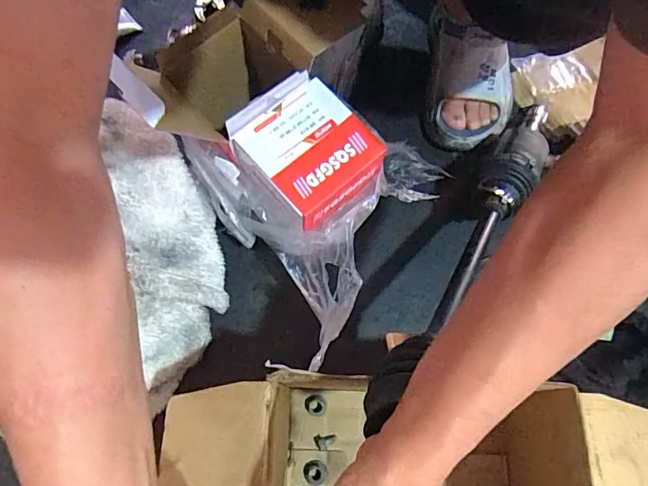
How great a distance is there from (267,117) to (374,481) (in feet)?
1.134

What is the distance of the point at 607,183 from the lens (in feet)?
0.846

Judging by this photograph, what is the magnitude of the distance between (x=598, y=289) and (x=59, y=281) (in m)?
0.283

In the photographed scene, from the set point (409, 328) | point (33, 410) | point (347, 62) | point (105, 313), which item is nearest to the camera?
point (33, 410)

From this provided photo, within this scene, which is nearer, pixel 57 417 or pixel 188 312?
pixel 57 417

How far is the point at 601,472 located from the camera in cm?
38.9

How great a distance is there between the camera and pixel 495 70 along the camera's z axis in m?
0.685

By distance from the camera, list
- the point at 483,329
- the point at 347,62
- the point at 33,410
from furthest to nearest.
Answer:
the point at 347,62 > the point at 483,329 > the point at 33,410

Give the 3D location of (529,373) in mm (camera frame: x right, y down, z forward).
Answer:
(119, 75, 273)

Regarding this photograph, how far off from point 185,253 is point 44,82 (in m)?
0.344

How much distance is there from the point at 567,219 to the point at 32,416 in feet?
0.986

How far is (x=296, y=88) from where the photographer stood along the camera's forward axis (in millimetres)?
486

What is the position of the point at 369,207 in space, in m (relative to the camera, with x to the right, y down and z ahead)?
(0.047, -0.036, 0.485)

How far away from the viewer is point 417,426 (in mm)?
284

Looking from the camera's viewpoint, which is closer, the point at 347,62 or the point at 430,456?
the point at 430,456

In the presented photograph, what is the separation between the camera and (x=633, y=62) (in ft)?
0.798

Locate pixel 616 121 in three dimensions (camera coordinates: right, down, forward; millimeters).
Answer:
(161, -67, 260)

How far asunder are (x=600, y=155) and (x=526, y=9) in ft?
1.109

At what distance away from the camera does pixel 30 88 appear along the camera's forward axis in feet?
0.743

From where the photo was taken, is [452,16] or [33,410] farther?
[452,16]

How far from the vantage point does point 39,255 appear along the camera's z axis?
0.755ft

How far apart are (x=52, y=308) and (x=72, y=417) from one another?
56mm

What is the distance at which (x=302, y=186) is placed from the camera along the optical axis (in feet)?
1.507
